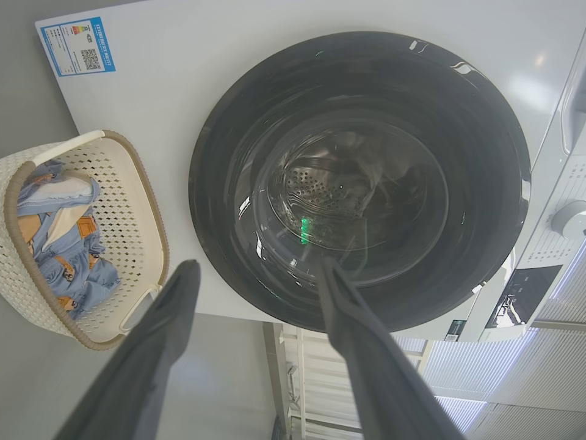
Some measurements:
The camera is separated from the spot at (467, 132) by 38cm.
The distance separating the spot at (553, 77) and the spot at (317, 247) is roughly 40cm.
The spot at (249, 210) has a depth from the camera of 49cm.
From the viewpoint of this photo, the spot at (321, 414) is 229cm away.
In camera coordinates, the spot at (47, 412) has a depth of 44cm.
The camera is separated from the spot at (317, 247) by 57cm.
